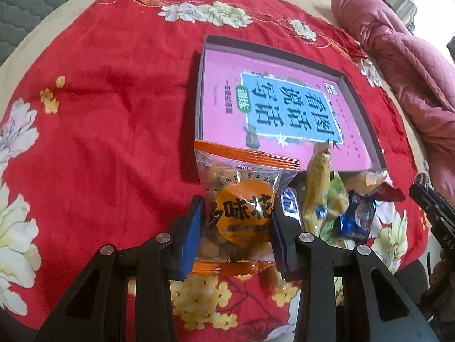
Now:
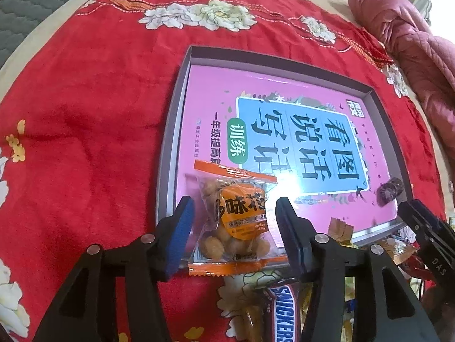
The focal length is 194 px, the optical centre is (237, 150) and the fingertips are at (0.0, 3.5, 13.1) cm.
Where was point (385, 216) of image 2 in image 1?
[359, 164]
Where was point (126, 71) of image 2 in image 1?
[158, 48]
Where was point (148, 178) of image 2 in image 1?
[181, 117]
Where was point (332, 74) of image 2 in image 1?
[312, 62]
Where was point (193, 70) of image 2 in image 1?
[208, 52]
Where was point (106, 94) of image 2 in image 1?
[144, 62]
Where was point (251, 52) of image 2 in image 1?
[250, 42]
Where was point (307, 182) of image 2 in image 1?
[293, 129]
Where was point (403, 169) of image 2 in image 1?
[373, 136]
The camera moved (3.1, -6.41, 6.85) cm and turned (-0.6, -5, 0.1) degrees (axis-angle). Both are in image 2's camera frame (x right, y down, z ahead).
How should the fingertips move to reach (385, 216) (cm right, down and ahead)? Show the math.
Same point in image 1: (359, 164)
Lens distortion: too large to triangulate
Depth by eye ≈ 18.9 cm
Right of the camera ≈ 19.5 cm
Down from the camera ≈ 8.7 cm
Offset = (right, down, depth) - fingertips = (19.5, 8.7, 18.9) - (0.0, 3.5, 13.1) = (19.5, 5.2, 5.8) cm
Would closing now pinch that exact spot? no
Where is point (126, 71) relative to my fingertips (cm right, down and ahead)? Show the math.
Same point in image 1: (158, 48)
Lens distortion: large, but it has little effect on this depth
Without the rotation = (158, 48) rotated by (0.6, 5, -0.1) degrees = (177, 49)
Parallax in x = 177 - 126 = 51 px
Pixels from centre = 177 - 237 = -60 px
Depth = (focal length * move right - pixels from centre * move ahead) / parallax = (194 * 3.1 - (-60) * 6.85) / 51 = (601.4 - (-411)) / 51 = 1012.4 / 51 = 19.9 cm
Right of the camera ≈ -13.8 cm
Down from the camera ≈ -9.8 cm
Offset = (right, down, depth) - fingertips = (-13.8, -9.8, 19.9) - (0.0, 3.5, 13.1) = (-13.8, -13.3, 6.8) cm
Would closing now pinch that exact spot? no
